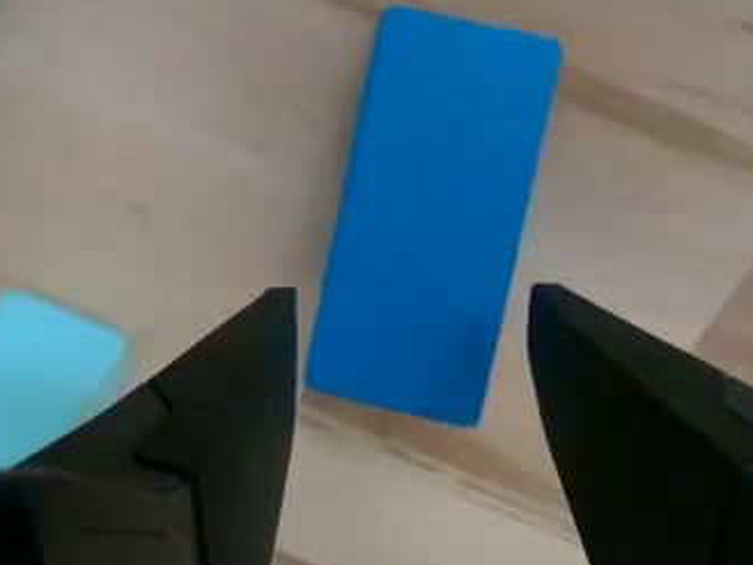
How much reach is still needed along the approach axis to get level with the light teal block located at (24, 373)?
0.029 m
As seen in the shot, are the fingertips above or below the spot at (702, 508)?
above
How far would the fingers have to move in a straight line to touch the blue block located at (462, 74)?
0.038 m
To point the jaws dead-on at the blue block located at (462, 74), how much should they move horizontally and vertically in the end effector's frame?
right by 0.006 m, up by 0.031 m
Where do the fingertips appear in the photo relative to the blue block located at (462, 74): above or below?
below
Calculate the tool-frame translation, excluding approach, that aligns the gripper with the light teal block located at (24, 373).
left by 0.076 m, down by 0.030 m
